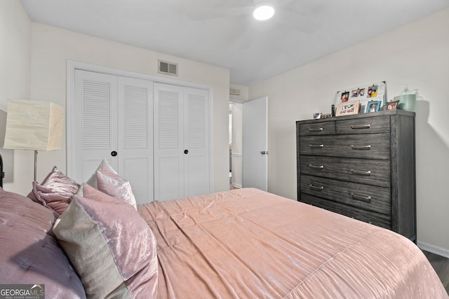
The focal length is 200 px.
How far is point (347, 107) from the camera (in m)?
2.581
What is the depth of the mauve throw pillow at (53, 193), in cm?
104.1
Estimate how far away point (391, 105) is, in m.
2.196
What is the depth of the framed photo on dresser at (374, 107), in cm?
239.1
